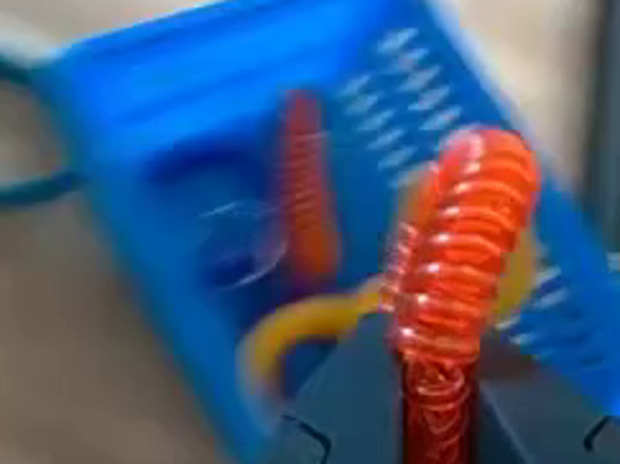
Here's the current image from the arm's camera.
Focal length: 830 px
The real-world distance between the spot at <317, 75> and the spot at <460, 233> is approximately 7.1 in.
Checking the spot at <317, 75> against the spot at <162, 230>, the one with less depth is the spot at <162, 230>.
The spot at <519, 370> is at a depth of 3.3 in.
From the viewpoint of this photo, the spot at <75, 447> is 8.6 in away.
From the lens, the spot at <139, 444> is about 8.8 in away.
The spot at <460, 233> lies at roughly 3.6 in from the camera.
